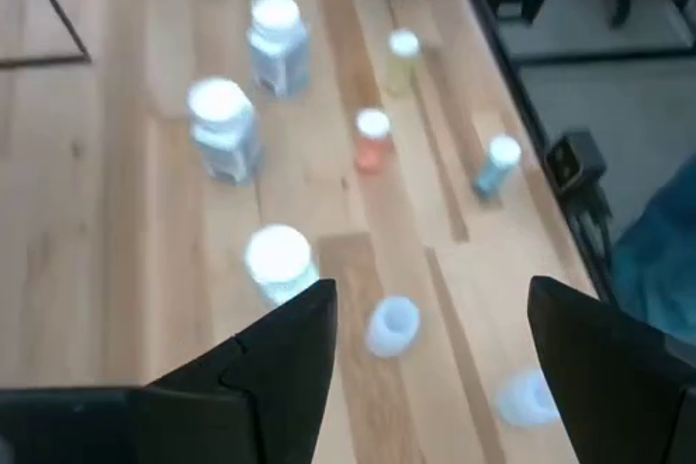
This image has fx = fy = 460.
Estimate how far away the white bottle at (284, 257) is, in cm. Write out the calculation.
Actual size: about 4.1 cm
Edges: (253, 279), (307, 242)
Size in the image = sqrt((307 - 253)^2 + (279 - 242)^2) = 65 px
Depth = focal length * actual size / size in the image = 460 * 4.1 / 65 = 29.0 cm
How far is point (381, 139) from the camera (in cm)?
38.0
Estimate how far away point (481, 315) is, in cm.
38.0
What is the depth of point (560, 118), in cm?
160.1
